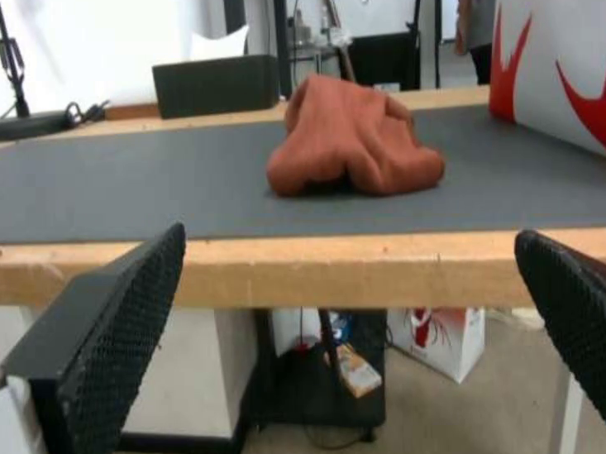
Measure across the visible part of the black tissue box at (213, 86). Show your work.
Physical span ~ 24.9 cm
Edges: (156, 93), (278, 79)
Span in pixels = sqrt((278 - 156)**2 + (93 - 79)**2) = 123 px
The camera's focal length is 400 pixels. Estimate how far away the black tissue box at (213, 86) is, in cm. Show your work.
Depth = focal length * physical span / span in pixels = 400 * 24.9 / 123 = 81.0 cm
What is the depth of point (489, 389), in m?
1.302
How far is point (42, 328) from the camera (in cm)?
7.8
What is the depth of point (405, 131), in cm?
33.7
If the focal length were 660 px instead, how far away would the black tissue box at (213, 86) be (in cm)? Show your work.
Depth = focal length * physical span / span in pixels = 660 * 24.9 / 123 = 133.6 cm
